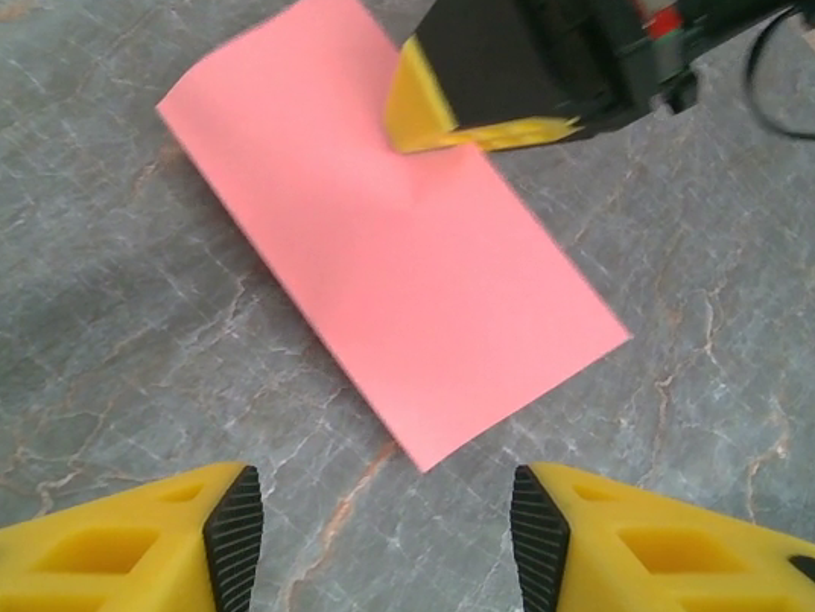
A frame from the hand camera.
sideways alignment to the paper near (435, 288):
Right by 2 cm
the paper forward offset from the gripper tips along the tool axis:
13 cm
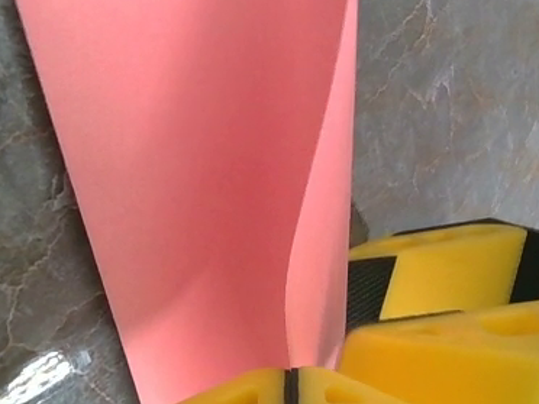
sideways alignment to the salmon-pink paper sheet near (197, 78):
Left by 2 cm
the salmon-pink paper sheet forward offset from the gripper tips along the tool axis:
4 cm
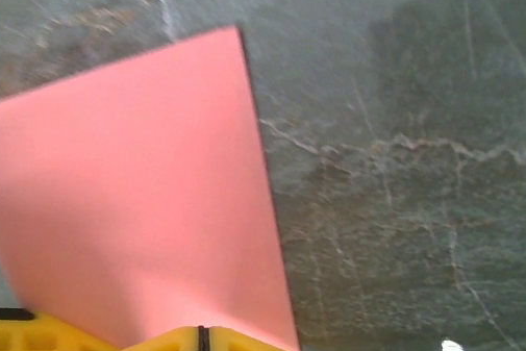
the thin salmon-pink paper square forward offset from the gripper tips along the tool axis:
3 cm
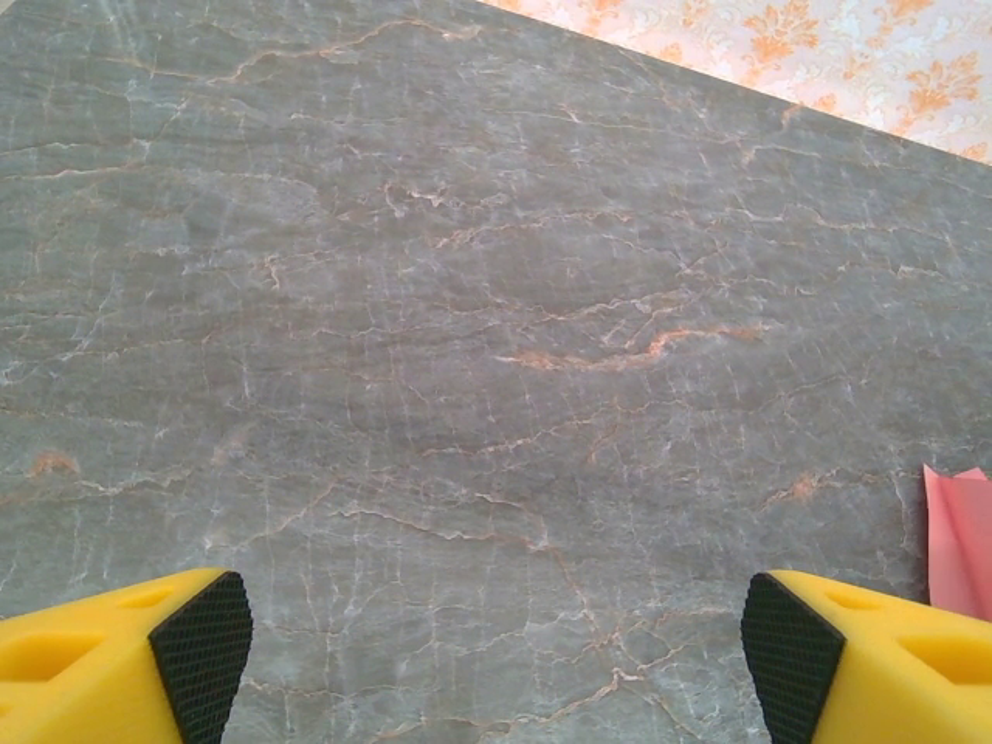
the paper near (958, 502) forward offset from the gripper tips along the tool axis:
22 cm
